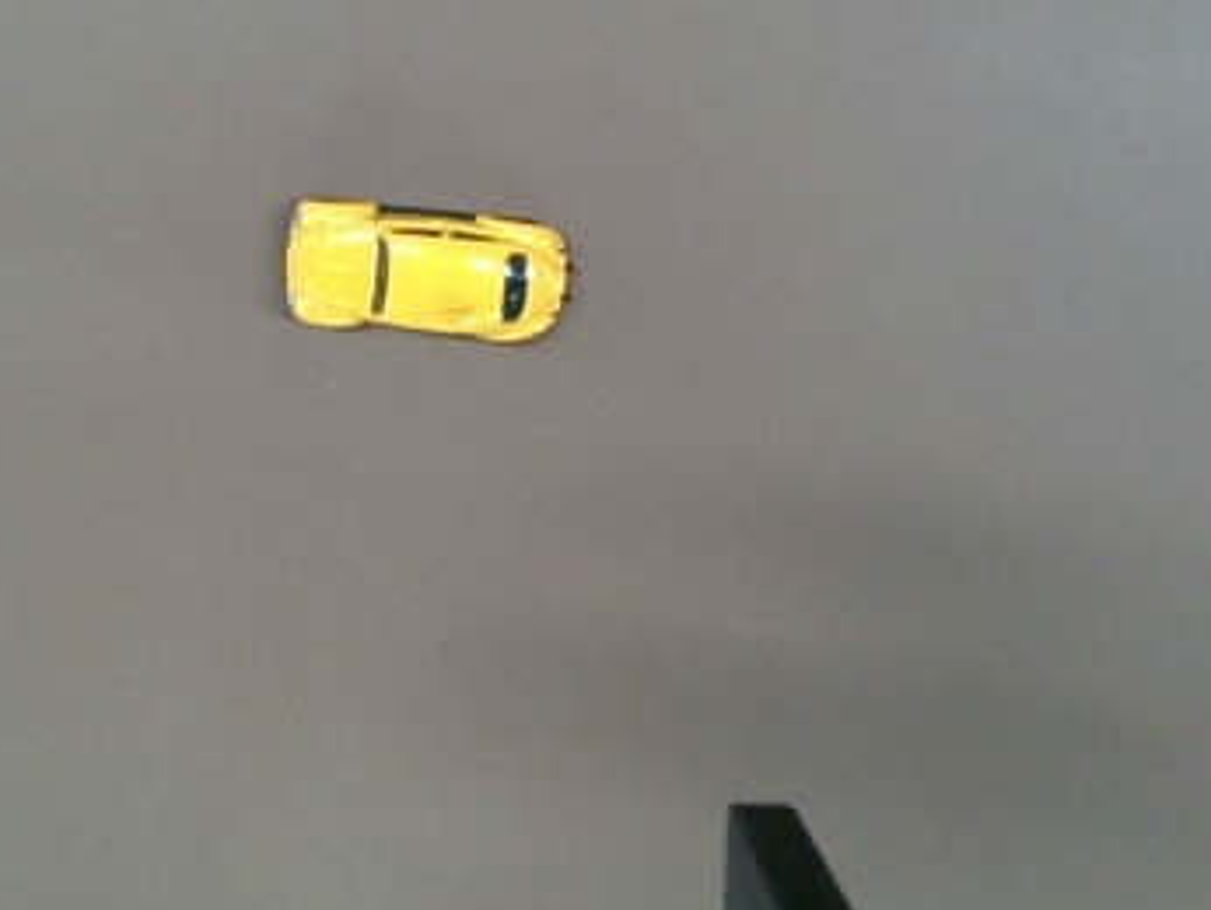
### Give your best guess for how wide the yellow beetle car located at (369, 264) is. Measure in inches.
1.7 in

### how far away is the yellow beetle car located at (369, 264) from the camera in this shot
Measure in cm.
49.5 cm

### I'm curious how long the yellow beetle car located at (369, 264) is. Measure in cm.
10.3 cm

